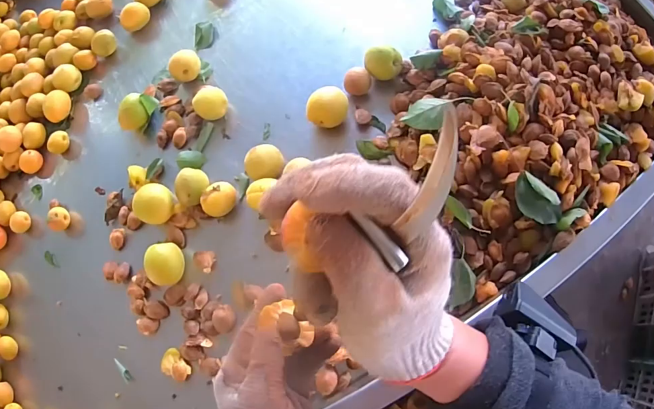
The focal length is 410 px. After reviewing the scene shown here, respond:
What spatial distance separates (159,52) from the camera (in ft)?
1.809

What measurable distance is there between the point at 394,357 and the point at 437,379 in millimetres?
44

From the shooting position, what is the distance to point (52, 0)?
2.162ft

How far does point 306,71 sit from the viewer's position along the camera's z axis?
492mm

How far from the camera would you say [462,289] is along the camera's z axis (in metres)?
0.378

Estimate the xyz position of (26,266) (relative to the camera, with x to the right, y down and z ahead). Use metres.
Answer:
(-0.418, 0.077, 0.462)

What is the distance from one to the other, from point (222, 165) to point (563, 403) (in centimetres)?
41.9

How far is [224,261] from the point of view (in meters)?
0.437

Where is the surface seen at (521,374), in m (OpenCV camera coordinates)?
(0.131, 0.106, 0.234)

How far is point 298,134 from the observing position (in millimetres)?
465

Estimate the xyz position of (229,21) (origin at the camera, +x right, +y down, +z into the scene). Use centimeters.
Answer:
(-13.0, -26.3, 53.7)

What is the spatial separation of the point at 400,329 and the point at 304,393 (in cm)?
13.6

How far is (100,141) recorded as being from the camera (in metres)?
0.530

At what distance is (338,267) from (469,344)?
108 millimetres

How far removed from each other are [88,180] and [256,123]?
253mm

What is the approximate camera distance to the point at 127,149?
51.4 centimetres

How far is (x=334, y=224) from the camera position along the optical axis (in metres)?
0.189
